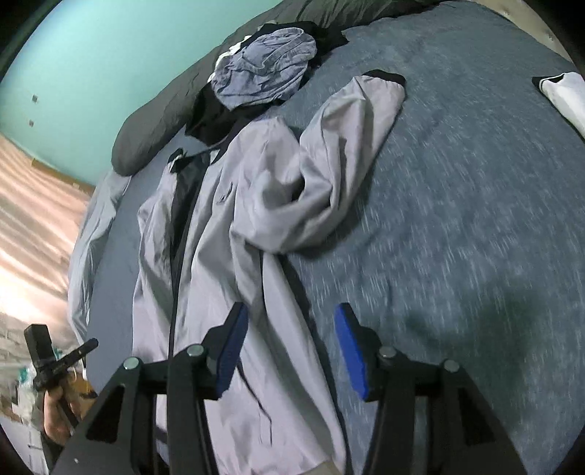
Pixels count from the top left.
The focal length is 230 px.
**Question:** Give me the depth of pixel 436,216.
**Answer:** 196 mm

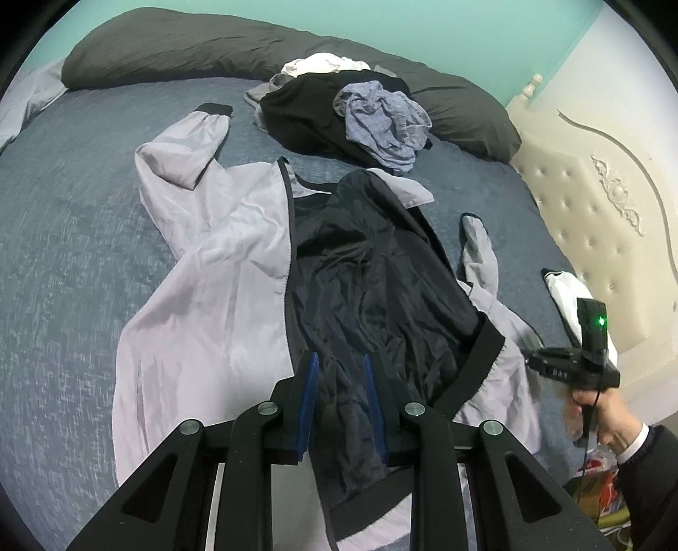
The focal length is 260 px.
**Question:** Give me the depth of pixel 244,302.
**Answer:** 258 mm

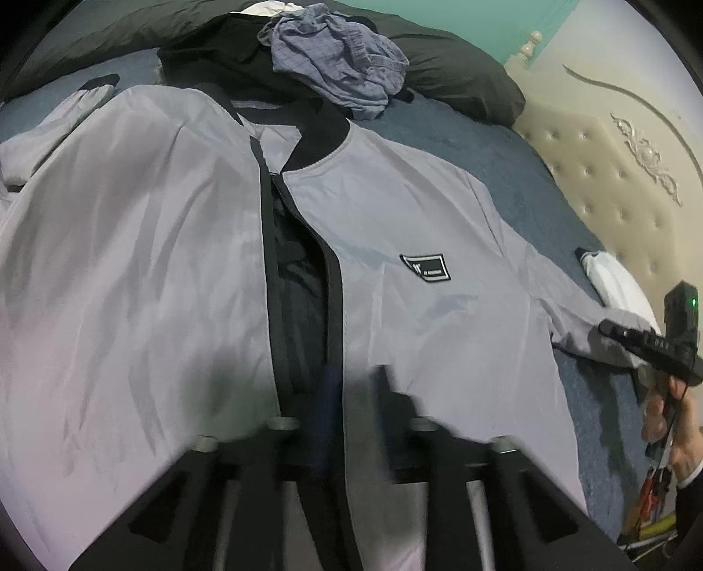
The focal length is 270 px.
**Question:** Give me the depth of pixel 335,316.
**Answer:** 155 mm

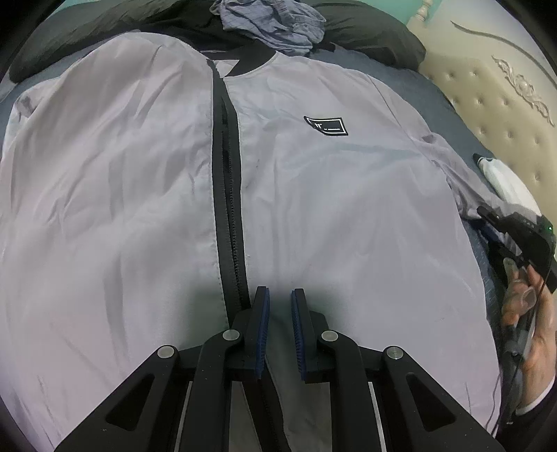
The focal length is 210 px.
**Question:** Give me the depth of pixel 242,201.
**Answer:** 133 mm

